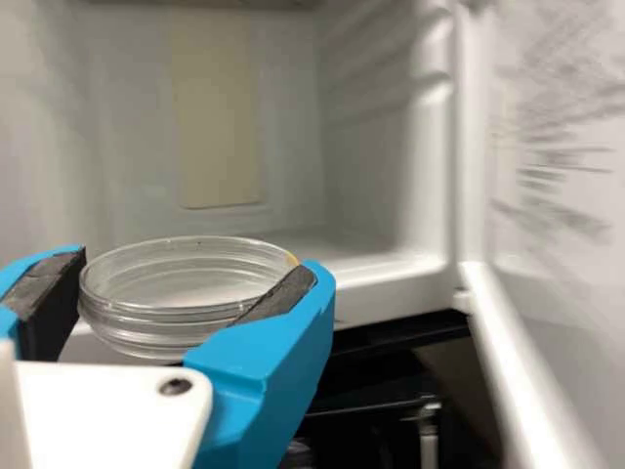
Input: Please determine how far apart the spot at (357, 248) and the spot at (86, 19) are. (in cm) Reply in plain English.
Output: The spot at (357, 248) and the spot at (86, 19) are 39.1 centimeters apart.
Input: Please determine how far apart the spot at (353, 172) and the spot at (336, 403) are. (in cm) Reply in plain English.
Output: The spot at (353, 172) and the spot at (336, 403) are 26.6 centimeters apart.
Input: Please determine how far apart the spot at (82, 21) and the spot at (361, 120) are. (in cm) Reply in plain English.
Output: The spot at (82, 21) and the spot at (361, 120) are 32.6 centimeters apart.
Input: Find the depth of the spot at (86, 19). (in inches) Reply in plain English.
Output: From the viewpoint of this photo, the spot at (86, 19) is 19.2 inches away.
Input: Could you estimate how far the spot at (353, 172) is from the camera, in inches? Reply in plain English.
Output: In camera coordinates, the spot at (353, 172) has a depth of 19.2 inches.
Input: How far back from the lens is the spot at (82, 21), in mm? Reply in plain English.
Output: The depth of the spot at (82, 21) is 484 millimeters.
